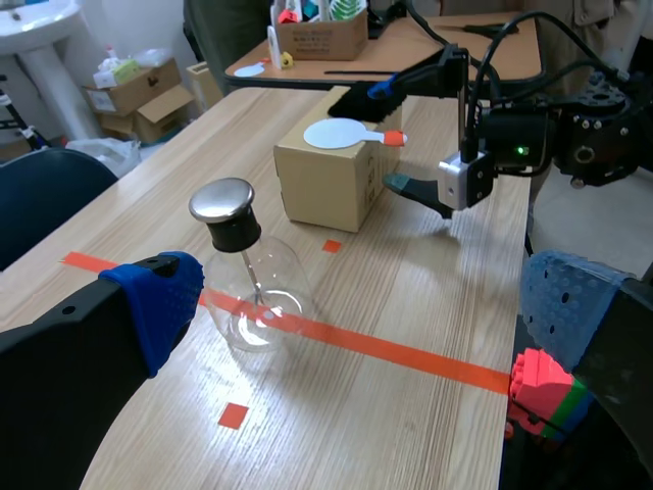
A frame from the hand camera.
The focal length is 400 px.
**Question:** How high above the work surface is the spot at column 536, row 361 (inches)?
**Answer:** approximately 1.3 in

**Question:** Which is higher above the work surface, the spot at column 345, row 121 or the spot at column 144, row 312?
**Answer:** the spot at column 144, row 312

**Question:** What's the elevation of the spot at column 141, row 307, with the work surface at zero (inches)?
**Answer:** approximately 10.2 in

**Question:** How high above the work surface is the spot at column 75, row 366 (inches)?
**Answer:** approximately 10.4 in

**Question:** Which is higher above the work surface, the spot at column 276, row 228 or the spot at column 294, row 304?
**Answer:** the spot at column 294, row 304

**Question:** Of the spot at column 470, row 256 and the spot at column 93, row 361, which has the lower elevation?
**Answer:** the spot at column 470, row 256

